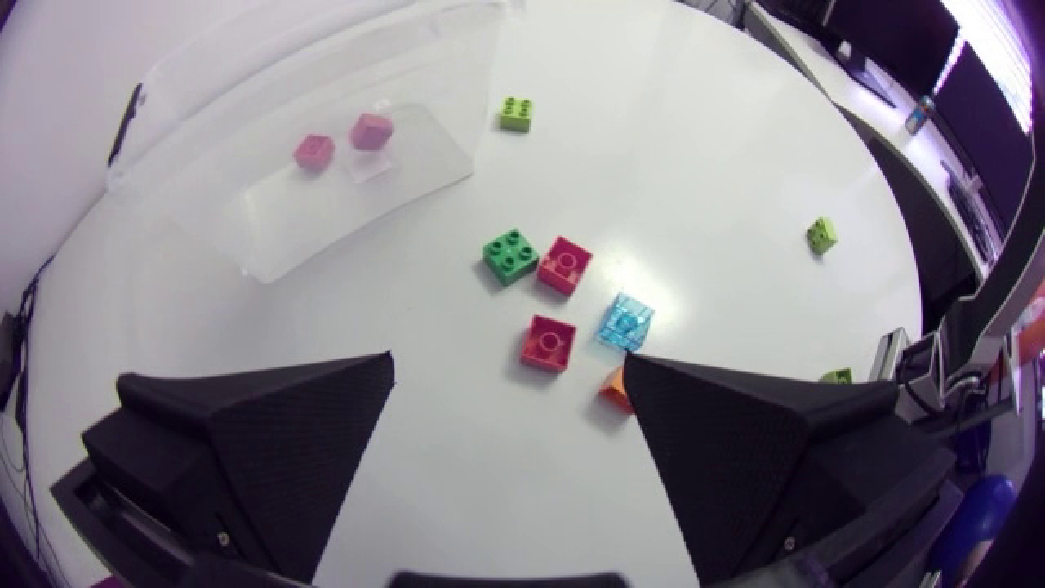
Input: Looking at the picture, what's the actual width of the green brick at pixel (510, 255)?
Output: ~3.4 cm.
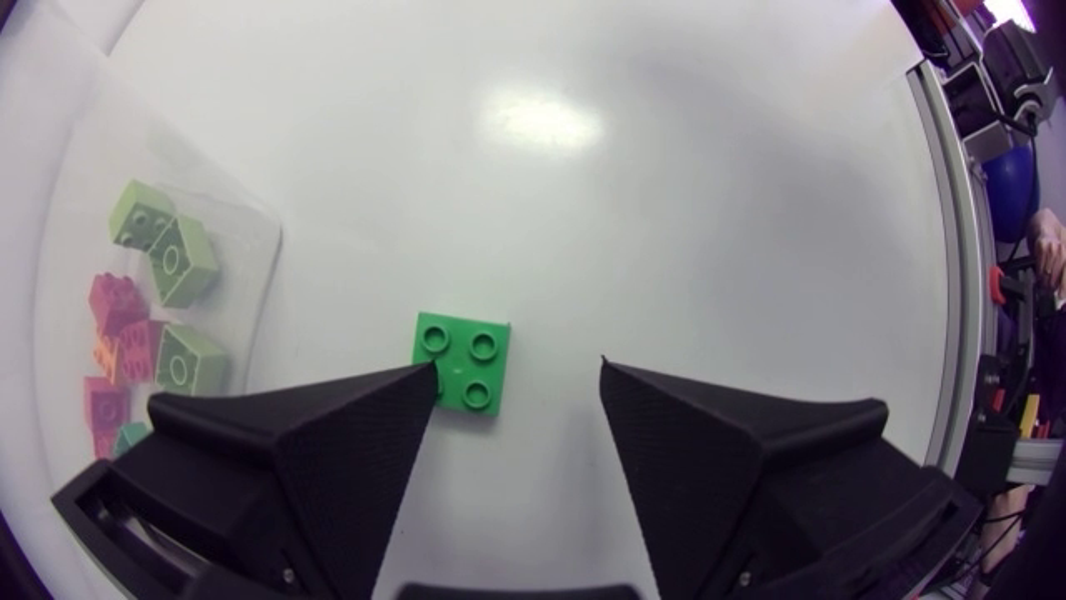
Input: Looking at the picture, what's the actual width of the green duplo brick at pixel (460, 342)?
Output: ~3.1 cm.
